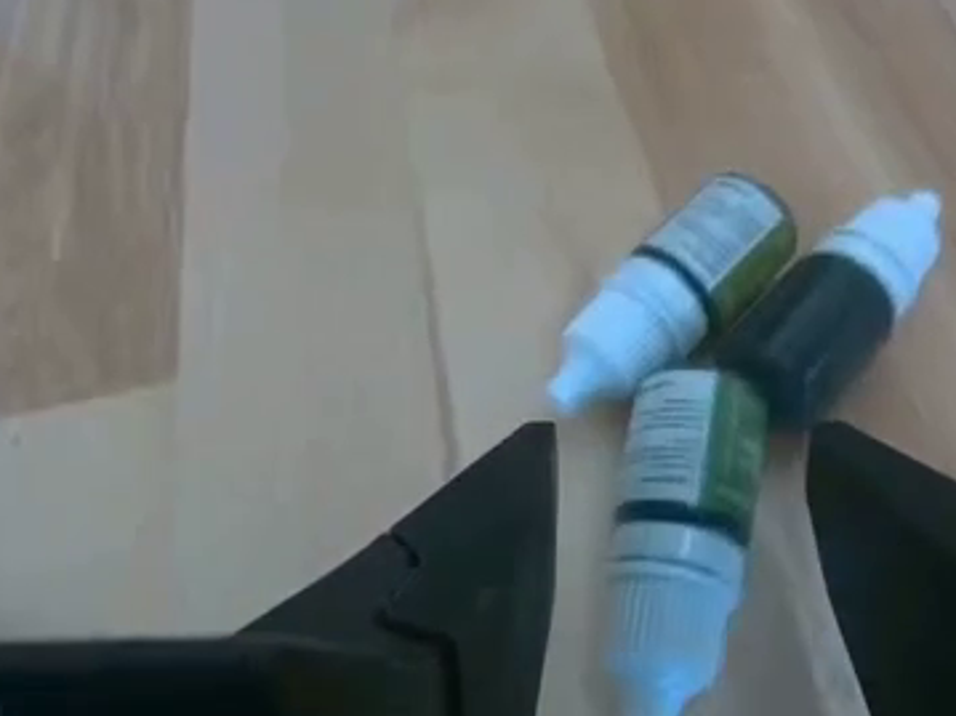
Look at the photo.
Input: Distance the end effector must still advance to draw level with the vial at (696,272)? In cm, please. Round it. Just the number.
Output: 3
